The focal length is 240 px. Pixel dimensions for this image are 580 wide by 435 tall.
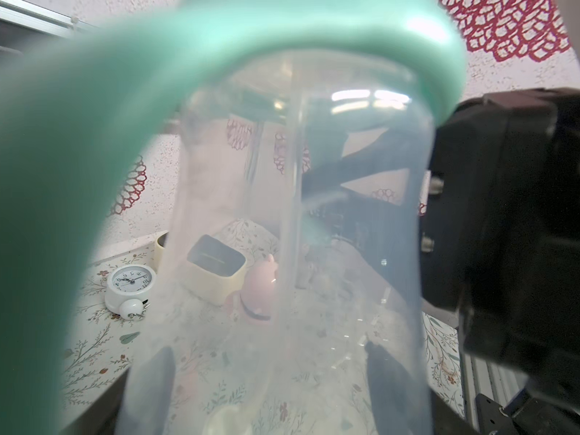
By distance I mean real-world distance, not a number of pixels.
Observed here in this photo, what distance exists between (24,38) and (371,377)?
0.538 metres

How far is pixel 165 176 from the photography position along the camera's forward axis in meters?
0.623

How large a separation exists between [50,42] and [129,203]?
12.37 inches

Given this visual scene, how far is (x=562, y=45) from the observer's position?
50.0 cm

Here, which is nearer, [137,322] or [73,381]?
[73,381]

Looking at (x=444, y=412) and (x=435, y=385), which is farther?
(x=435, y=385)

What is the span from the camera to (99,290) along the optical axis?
0.443 metres

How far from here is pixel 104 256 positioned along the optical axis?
20.80 inches

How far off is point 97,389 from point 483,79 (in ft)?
2.892

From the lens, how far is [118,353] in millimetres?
358

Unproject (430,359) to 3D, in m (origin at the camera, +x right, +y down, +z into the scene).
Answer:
(0.282, 0.270, 0.514)

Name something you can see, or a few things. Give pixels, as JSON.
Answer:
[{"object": "clear bottle", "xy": [301, 226]}]

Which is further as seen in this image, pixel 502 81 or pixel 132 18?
pixel 502 81

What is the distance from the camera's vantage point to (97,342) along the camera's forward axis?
36.2 centimetres

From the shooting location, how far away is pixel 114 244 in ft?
1.834

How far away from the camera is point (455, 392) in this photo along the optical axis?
1.524 ft

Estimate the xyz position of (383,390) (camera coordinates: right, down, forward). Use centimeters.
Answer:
(3.2, 5.5, 8.6)

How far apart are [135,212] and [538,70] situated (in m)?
0.925
